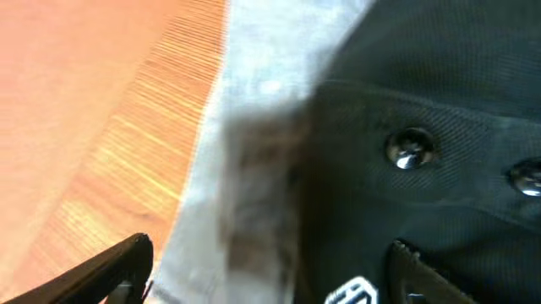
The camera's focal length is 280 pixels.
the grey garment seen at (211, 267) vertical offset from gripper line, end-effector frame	0.055 meters down
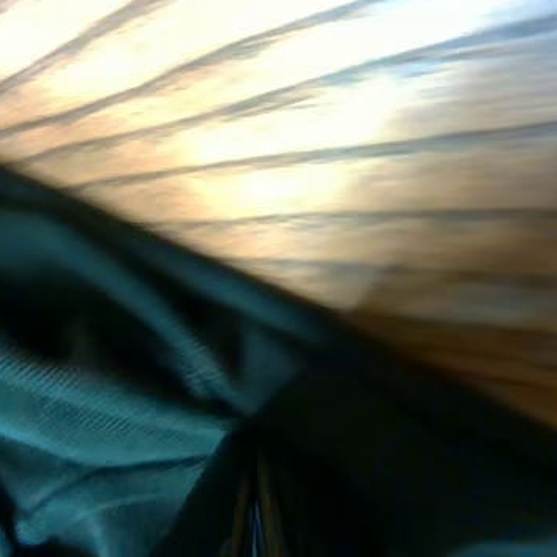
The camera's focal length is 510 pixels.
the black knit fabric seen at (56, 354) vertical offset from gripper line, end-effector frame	0.011 meters up
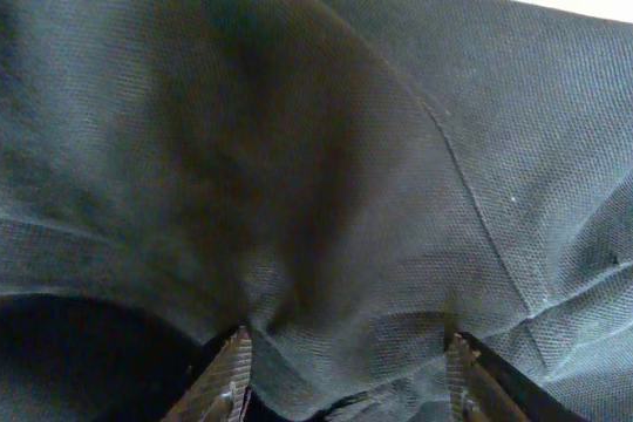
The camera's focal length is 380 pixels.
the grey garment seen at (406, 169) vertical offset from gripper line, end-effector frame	0.042 meters up
